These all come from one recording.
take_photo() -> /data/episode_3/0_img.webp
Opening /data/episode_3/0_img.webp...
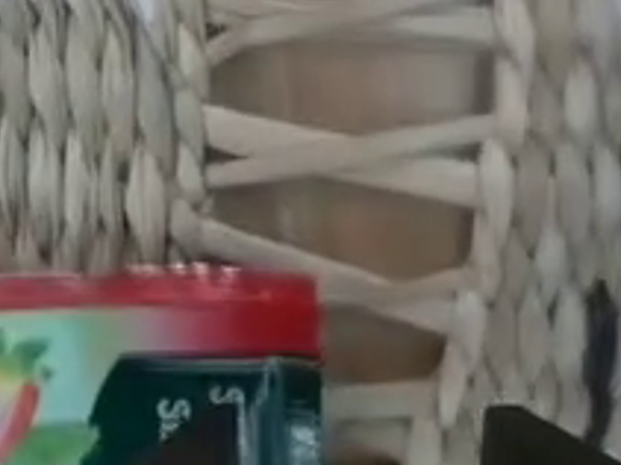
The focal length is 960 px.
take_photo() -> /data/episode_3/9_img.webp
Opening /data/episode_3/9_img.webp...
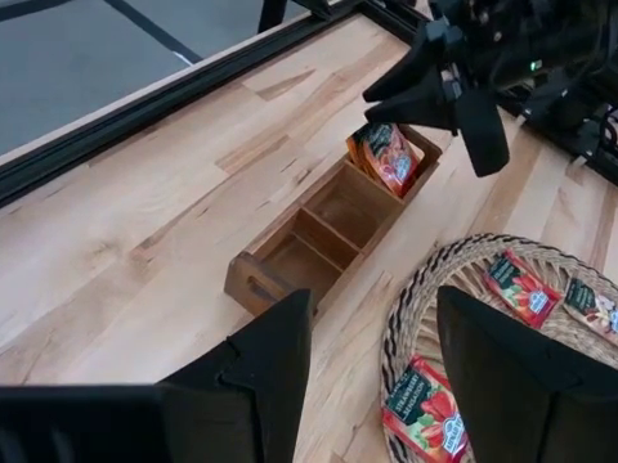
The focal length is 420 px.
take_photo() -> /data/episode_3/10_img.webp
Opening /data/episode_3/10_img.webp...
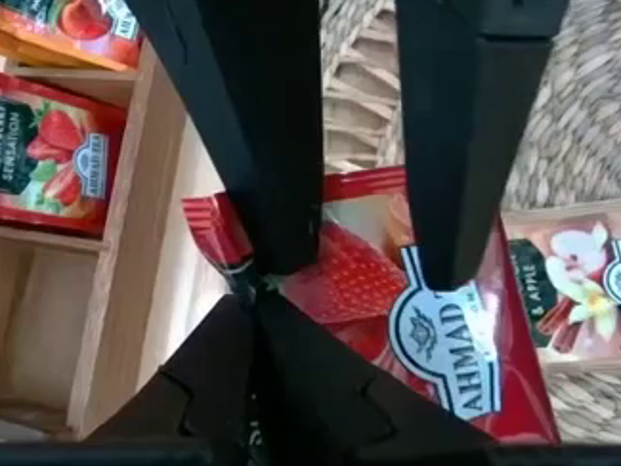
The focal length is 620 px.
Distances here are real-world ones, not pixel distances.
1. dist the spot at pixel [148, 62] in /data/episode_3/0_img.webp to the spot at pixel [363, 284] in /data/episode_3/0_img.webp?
I'd say 3.6 centimeters.
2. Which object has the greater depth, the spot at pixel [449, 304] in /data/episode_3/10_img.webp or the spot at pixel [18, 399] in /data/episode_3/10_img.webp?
The spot at pixel [18, 399] in /data/episode_3/10_img.webp is further.
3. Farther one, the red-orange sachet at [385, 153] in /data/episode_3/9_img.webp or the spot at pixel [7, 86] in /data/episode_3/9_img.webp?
The spot at pixel [7, 86] in /data/episode_3/9_img.webp sits farther back.
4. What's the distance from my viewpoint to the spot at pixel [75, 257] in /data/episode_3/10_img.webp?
Maybe 28.8 centimeters.
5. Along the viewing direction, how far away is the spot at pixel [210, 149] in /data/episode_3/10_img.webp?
Around 9.9 centimeters.
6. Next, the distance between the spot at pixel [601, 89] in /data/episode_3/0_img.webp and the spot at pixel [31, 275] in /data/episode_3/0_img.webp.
Roughly 7.0 centimeters.
